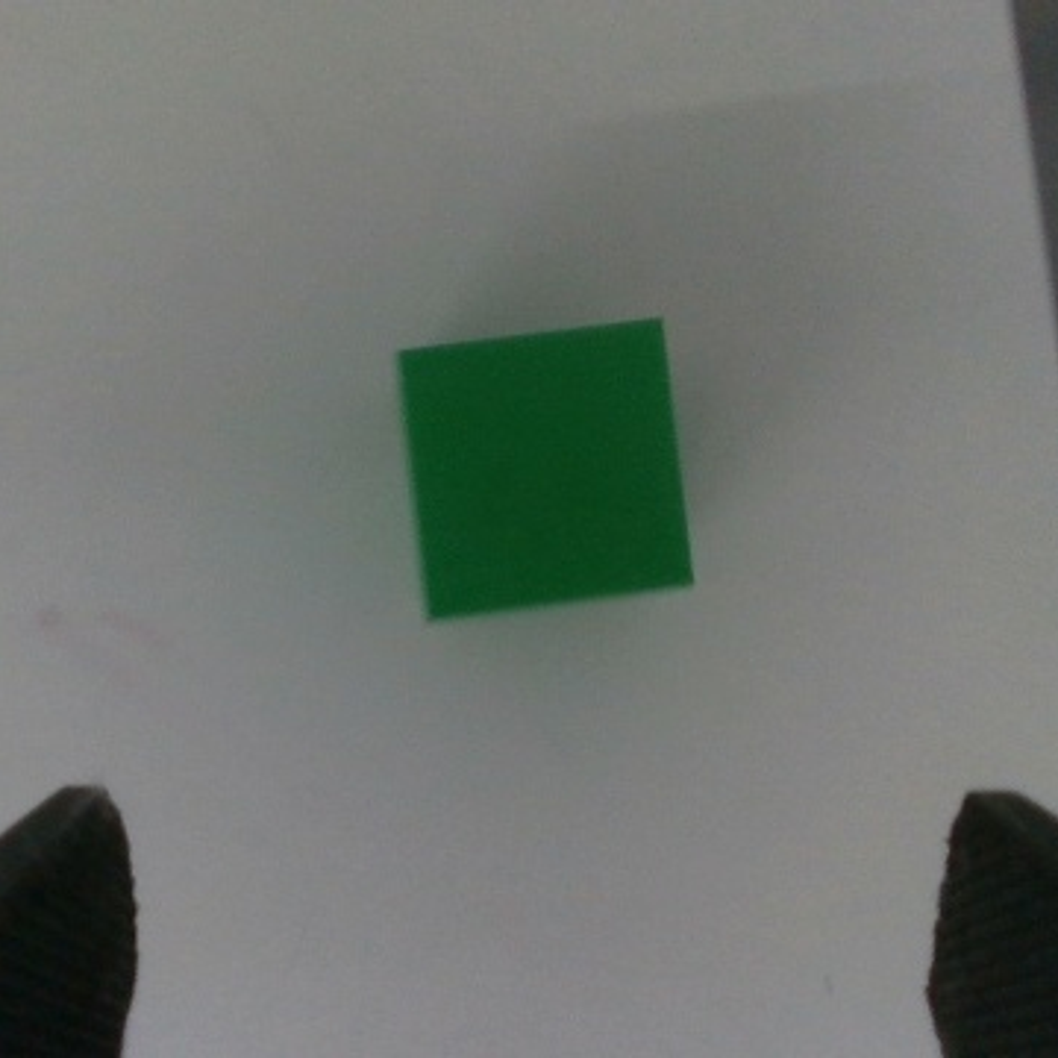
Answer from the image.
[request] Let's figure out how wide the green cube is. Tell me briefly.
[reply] 4.9 cm, roughly.
